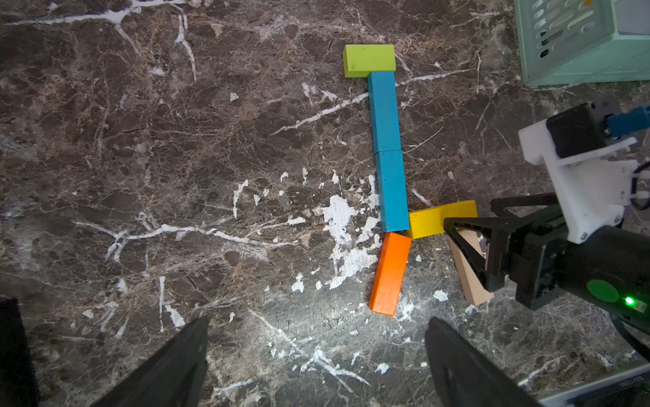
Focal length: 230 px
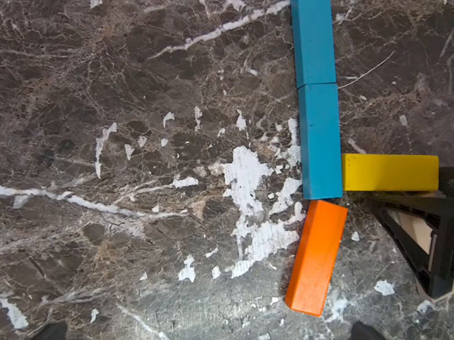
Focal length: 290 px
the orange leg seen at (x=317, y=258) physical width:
3.4 centimeters.
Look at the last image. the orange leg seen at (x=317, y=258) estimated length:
9.1 centimeters.
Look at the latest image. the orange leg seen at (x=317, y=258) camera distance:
25.0 centimeters.
